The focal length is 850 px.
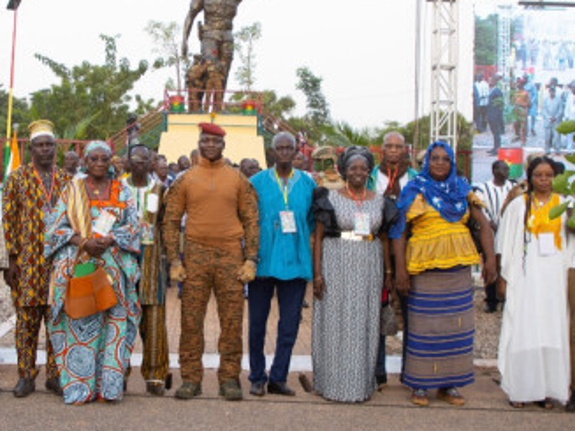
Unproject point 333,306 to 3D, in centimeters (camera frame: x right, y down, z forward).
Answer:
(32, 66, 621)

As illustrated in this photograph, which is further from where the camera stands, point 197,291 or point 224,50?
point 224,50

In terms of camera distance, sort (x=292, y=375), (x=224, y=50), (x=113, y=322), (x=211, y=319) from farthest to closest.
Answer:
(x=224, y=50) → (x=211, y=319) → (x=292, y=375) → (x=113, y=322)

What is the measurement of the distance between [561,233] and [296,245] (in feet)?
6.15

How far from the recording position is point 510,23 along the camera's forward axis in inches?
850

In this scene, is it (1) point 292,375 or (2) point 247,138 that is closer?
(1) point 292,375

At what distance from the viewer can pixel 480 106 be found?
21823 millimetres

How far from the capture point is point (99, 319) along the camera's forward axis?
231 inches

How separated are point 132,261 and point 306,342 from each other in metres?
3.00

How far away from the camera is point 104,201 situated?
5.84m

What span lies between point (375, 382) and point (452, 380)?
1.99 ft

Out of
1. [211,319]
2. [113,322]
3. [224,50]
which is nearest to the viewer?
[113,322]

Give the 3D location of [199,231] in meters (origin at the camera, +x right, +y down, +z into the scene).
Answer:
(-0.62, 0.11, 5.98)

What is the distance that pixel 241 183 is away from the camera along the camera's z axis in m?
6.08

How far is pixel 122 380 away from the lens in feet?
19.0

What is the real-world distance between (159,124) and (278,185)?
12.1 metres

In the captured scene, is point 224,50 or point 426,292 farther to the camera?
point 224,50

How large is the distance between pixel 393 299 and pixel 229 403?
1.54 m

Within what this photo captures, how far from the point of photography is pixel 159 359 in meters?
6.11

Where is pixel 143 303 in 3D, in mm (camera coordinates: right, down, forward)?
(-1047, 640, 6112)

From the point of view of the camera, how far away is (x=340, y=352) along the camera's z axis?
6151mm

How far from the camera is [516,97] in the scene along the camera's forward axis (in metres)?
22.0

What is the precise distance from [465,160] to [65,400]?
10.6 meters
